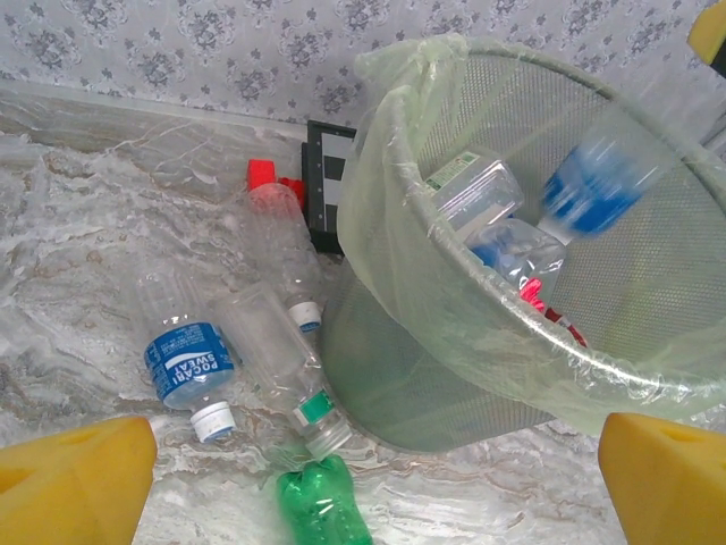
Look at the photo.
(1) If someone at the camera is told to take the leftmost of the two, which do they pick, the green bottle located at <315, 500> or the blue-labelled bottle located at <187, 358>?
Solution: the blue-labelled bottle
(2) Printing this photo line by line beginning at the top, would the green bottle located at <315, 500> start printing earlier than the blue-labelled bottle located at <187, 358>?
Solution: no
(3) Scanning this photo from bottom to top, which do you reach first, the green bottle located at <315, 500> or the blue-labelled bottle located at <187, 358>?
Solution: the green bottle
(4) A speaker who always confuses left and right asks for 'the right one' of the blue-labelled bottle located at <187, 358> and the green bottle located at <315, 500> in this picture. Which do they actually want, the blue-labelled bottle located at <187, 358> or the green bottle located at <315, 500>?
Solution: the blue-labelled bottle
